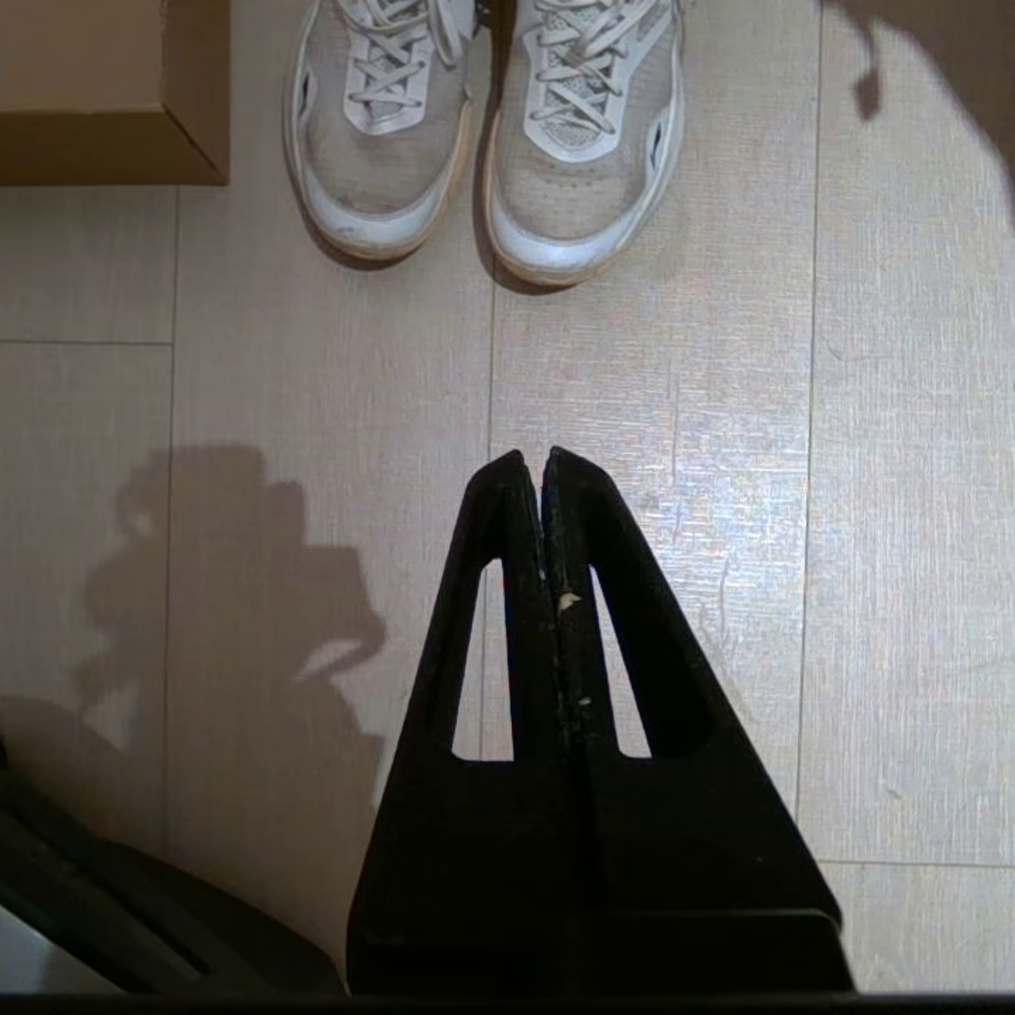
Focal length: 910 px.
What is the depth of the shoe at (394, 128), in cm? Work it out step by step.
Physical size ≈ 11.2 cm
Edge pixels: (284, 124), (469, 132)
Size in pixels = √((469 − 284)² + (132 − 124)²) = 185 px
Depth = focal length × physical size / size in pixels = 910 × 11.2 / 185 = 55.1 cm
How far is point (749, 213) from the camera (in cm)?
57.5
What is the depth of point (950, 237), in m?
0.573
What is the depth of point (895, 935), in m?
0.588
